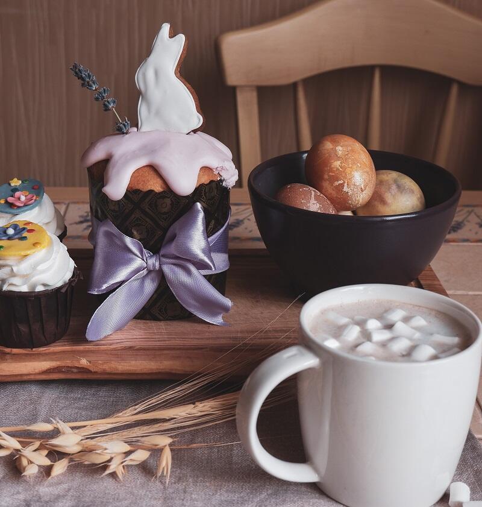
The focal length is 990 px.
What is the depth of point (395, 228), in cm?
60.1
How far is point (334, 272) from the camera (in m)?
0.621
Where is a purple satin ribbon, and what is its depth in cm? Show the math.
Pixel: (150, 270)
Edge pixels: (89, 290), (226, 253)
Size in the image = √((226 - 89)² + (290 - 253)²) = 142 px
Real size ≈ 8.9 cm
Depth = focal length · real size / size in the image = 990 · 8.9 / 142 = 62.0 cm
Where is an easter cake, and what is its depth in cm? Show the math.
Pixel: (158, 167)
Edge pixels: (162, 25), (172, 317)
Size in the image = √((172 - 162)² + (317 - 25)²) = 292 px
Real size ≈ 18.1 cm
Depth = focal length · real size / size in the image = 990 · 18.1 / 292 = 61.4 cm
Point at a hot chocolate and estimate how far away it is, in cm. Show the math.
Pixel: (390, 331)
Edge pixels: (311, 324), (469, 338)
Size in the image = √((469 - 311)² + (338 - 324)²) = 159 px
Real size ≈ 8.1 cm
Depth = focal length · real size / size in the image = 990 · 8.1 / 159 = 50.4 cm
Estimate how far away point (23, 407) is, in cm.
57.0
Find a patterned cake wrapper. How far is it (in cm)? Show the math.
Pixel: (155, 226)
Edge pixels: (89, 167), (191, 316)
Size in the image = √((191 - 89)² + (316 - 167)²) = 181 px
Real size ≈ 11.2 cm
Depth = focal length · real size / size in the image = 990 · 11.2 / 181 = 61.3 cm
